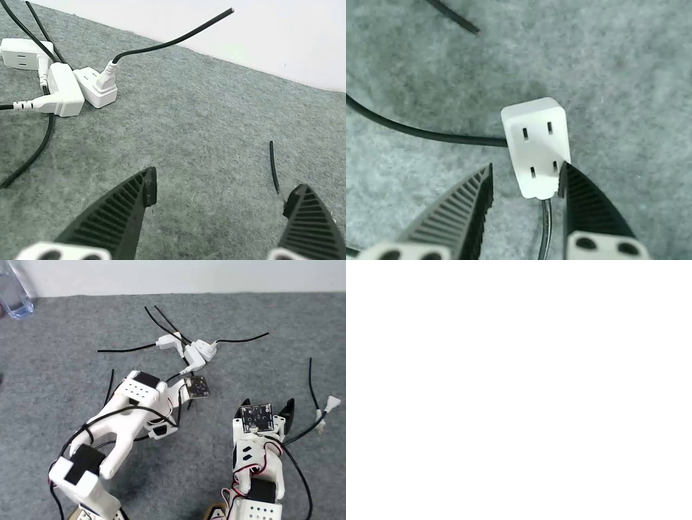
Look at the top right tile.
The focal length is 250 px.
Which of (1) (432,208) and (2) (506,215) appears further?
(2) (506,215)

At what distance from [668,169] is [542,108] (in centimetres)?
8.1

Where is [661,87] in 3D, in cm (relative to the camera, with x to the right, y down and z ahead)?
(7.1, -1.9, 11.8)

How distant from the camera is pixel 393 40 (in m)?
0.11

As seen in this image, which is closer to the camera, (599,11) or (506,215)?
(599,11)

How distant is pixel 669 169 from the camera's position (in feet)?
0.44

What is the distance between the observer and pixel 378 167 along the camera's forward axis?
0.14 m

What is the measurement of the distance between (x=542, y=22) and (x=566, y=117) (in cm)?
4.6

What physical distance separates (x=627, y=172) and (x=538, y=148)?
0.06 m

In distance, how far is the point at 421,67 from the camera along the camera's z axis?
0.380 ft

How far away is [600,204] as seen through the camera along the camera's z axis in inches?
3.59

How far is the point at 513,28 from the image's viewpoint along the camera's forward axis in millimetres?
110

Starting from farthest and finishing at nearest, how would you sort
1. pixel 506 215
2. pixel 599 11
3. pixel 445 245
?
pixel 506 215
pixel 599 11
pixel 445 245

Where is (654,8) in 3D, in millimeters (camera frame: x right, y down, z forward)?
(60, -51, 105)

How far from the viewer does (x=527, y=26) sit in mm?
109

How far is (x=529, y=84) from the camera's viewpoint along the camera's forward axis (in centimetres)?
11.9

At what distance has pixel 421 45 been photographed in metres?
0.11

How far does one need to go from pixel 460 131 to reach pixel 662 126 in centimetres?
10.4

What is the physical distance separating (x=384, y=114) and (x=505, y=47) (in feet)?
0.23

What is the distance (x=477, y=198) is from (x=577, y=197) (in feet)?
0.13

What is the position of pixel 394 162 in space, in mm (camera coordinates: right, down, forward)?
(-68, 20, 141)

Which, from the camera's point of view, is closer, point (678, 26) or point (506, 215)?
point (678, 26)

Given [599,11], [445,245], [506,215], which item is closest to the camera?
[445,245]
